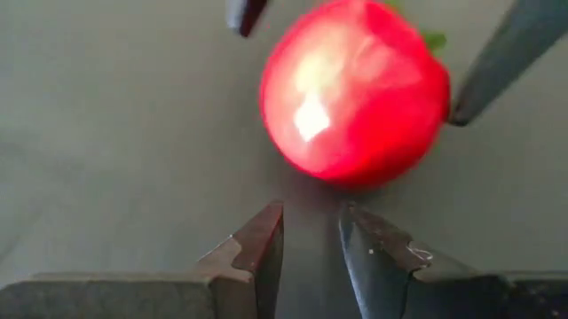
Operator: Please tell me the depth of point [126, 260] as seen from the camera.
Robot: About 0.12m.
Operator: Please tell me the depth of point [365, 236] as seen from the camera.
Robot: About 0.08m.
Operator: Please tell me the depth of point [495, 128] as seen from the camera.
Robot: About 0.15m.
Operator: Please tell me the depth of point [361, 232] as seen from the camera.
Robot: About 0.08m.
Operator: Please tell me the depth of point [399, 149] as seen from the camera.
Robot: About 0.09m.
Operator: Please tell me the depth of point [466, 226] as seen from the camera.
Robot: About 0.12m.
